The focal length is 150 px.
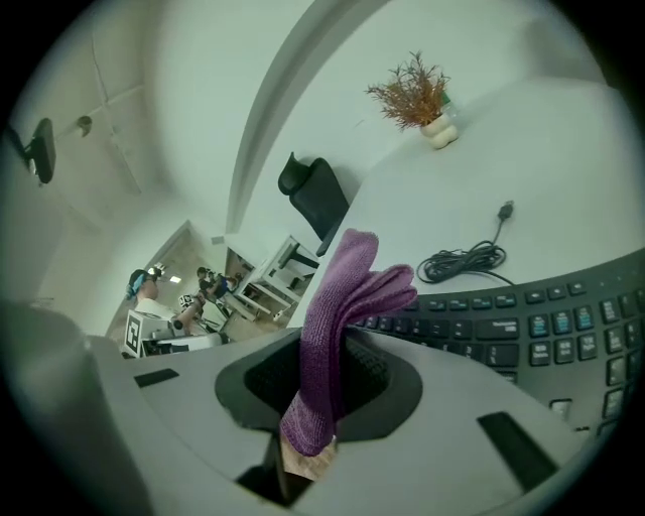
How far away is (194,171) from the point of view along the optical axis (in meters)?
1.250

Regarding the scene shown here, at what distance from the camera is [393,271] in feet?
0.339

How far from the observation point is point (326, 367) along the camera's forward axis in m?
0.081

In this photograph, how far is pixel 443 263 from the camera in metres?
0.143

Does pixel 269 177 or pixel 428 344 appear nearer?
pixel 428 344

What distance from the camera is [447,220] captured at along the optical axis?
0.186 meters

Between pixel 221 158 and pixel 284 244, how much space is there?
1.020 m

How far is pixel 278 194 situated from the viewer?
49.99 inches

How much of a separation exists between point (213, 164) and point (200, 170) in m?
0.315

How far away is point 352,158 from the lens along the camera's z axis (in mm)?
797

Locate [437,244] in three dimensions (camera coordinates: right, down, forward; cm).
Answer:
(16.2, -1.5, 18.0)

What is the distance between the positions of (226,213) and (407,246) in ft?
6.403

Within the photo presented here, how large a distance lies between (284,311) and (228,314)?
222.7 cm

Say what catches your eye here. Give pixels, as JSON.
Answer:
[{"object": "small dried plant", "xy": [414, 92]}, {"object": "black keyboard", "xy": [534, 326]}]

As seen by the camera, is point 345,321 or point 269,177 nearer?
point 345,321

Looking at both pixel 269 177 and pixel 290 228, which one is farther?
pixel 290 228

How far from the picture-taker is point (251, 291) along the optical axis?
323.3cm

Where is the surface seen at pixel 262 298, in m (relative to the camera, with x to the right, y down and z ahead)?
(-1.341, 1.002, 3.334)
